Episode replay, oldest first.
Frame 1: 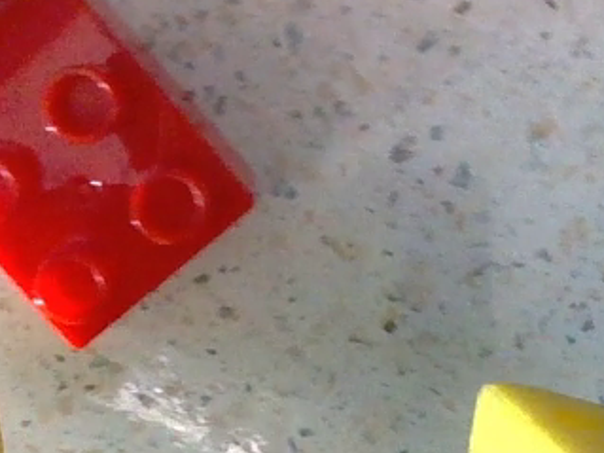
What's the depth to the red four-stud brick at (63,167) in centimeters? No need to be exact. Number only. 9
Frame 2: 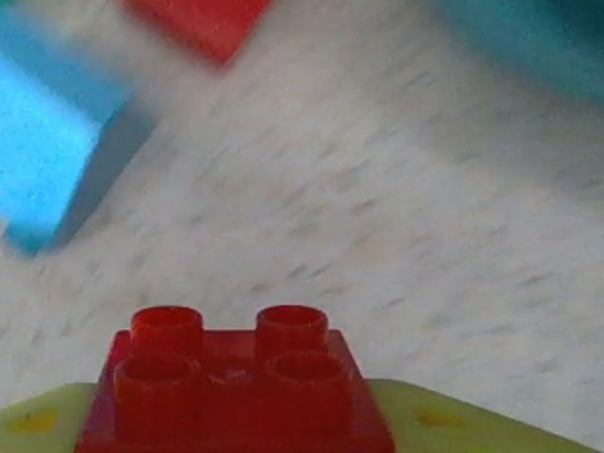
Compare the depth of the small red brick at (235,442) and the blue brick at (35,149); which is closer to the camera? small red brick
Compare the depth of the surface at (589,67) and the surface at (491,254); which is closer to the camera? surface at (589,67)
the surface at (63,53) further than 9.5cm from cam Yes
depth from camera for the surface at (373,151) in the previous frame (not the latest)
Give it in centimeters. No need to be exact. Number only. 11
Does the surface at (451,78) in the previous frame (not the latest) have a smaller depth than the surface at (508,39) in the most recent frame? Yes
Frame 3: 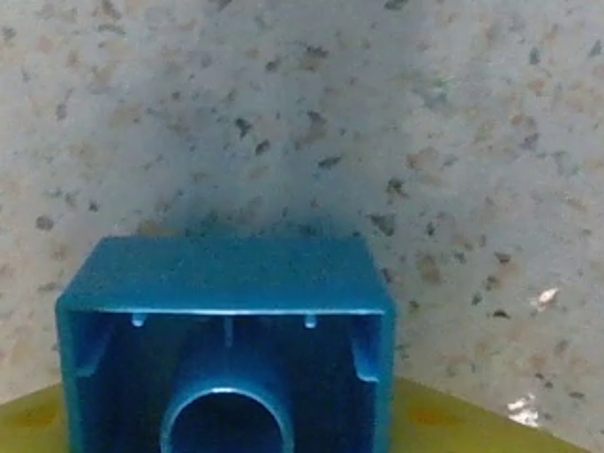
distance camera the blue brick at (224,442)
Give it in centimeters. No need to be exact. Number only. 8
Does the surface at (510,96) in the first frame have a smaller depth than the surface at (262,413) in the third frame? No
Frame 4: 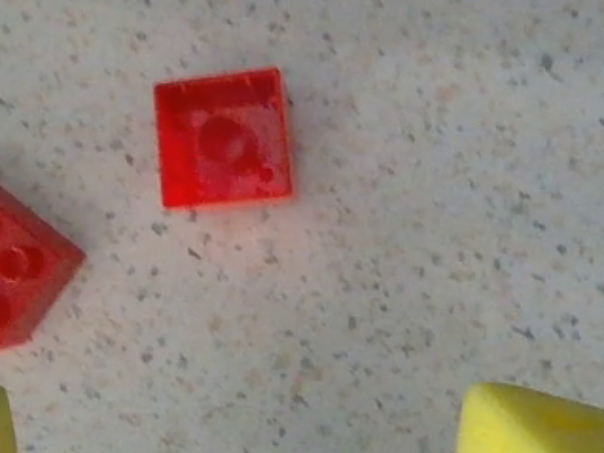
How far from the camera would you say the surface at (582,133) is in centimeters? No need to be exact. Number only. 19
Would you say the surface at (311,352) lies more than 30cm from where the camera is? No
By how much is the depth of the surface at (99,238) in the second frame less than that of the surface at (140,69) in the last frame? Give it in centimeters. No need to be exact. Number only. 3
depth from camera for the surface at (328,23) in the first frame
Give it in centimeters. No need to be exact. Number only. 11
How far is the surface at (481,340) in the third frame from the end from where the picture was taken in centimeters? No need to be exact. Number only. 19
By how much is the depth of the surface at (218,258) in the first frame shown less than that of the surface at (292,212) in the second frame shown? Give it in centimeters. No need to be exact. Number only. 7
